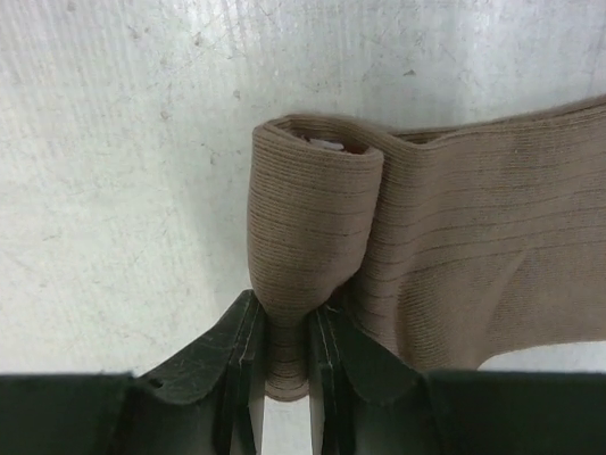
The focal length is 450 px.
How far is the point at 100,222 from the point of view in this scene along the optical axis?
0.528ft

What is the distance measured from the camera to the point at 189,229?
0.156m

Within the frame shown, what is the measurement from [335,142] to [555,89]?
0.191 feet

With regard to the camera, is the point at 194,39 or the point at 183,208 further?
the point at 183,208

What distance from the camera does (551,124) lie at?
119mm

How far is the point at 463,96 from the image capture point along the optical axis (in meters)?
0.121

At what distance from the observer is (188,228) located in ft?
0.512

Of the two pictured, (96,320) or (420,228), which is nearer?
(420,228)

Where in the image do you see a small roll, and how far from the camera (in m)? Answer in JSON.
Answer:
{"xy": [309, 221], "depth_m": 0.111}

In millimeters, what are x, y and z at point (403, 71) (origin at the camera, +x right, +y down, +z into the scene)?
(27, -42, 121)

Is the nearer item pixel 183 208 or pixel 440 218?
pixel 440 218

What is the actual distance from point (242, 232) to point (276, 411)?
8.9 cm

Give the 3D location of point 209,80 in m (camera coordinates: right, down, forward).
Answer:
(-0.027, -0.043, 0.130)

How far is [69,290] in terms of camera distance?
7.09 inches

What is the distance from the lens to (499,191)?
0.421ft

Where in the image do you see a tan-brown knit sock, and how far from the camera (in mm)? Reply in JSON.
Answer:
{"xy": [474, 255], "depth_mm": 138}

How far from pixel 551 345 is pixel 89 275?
178 mm

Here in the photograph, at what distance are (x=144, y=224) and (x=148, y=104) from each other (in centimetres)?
4.4

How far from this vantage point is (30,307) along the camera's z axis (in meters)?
0.189
